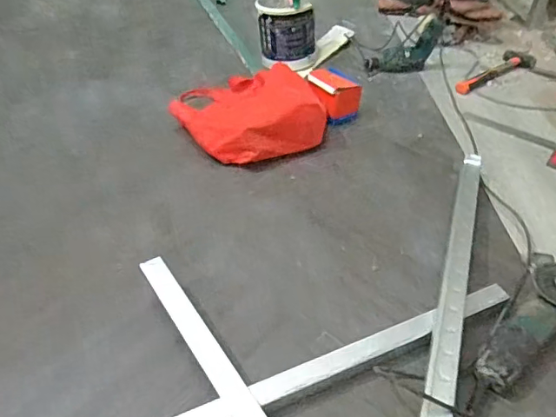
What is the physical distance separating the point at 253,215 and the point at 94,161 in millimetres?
395

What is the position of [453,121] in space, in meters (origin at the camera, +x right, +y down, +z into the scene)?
(0.483, -0.241, 1.386)

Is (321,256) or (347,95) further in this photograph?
(347,95)

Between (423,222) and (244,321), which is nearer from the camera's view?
(244,321)

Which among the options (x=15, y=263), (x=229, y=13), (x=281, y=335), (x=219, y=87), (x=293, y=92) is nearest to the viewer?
(x=281, y=335)

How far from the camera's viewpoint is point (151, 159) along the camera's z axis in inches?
46.11

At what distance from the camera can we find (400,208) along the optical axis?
1111 mm

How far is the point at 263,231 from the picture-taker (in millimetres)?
1025

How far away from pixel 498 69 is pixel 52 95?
4.398ft

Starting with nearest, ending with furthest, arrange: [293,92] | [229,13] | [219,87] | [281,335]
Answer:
[281,335] → [293,92] → [219,87] → [229,13]

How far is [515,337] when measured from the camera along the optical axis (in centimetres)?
80.7

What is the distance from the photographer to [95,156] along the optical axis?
1.160 meters

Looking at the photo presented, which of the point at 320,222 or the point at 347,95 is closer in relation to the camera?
the point at 320,222

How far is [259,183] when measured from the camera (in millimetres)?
1128

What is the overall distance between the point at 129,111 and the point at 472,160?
88.5 cm

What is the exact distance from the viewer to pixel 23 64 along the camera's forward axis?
1493 millimetres

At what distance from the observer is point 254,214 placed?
106.1 centimetres

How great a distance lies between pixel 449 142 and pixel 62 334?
101.5 centimetres

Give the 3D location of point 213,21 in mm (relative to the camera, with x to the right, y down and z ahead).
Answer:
(-230, -664, 1790)

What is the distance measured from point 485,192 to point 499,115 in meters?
0.397

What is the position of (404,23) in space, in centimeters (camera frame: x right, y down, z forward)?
(42.8, -62.5, 170.5)

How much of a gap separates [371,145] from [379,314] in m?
0.530

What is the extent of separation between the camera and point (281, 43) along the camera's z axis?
1486 millimetres
